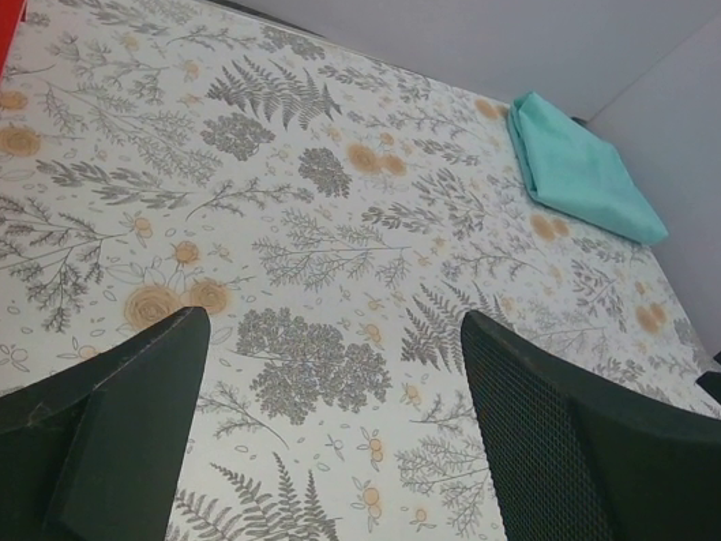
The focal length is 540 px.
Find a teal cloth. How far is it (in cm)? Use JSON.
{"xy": [574, 173], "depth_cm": 72.2}
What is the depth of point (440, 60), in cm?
74.3
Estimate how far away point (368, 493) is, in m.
0.37
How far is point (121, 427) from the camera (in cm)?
9.3
